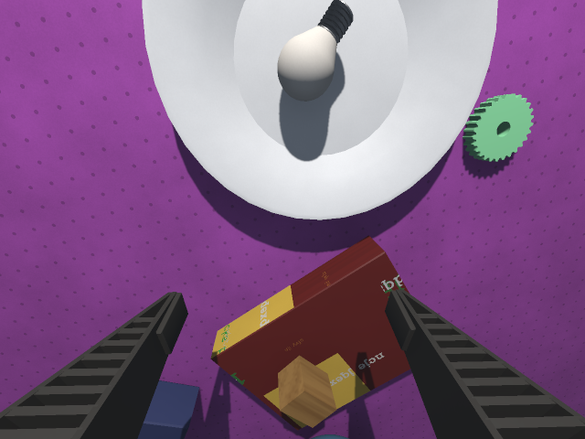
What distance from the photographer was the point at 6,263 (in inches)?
6.45

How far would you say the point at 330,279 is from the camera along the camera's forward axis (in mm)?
169

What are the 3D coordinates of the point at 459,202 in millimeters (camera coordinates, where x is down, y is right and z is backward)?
(-13, 131, -184)

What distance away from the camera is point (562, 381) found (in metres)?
0.283

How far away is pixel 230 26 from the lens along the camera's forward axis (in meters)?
0.126

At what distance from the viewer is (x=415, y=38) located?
5.40 inches

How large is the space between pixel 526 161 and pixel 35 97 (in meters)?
0.327

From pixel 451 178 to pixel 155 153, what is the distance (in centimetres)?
20.8

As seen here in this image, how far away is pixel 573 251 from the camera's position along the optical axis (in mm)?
213

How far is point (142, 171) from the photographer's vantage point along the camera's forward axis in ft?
0.499

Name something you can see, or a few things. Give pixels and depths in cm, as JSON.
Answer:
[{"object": "box", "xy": [320, 329], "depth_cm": 17.7}, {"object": "gear", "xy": [507, 131], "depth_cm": 16.0}, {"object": "bulb", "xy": [313, 55], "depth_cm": 11.0}, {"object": "block", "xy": [305, 392], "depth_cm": 16.0}, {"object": "plate", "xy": [335, 136], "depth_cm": 15.3}]

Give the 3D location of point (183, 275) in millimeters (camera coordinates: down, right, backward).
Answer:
(43, -84, -181)

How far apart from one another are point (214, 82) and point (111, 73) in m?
0.059

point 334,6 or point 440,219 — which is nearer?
point 334,6

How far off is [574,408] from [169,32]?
1.899 feet

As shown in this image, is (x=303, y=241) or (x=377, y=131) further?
(x=303, y=241)

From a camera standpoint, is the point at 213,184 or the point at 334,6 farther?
the point at 213,184

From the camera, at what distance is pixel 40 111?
0.444 ft
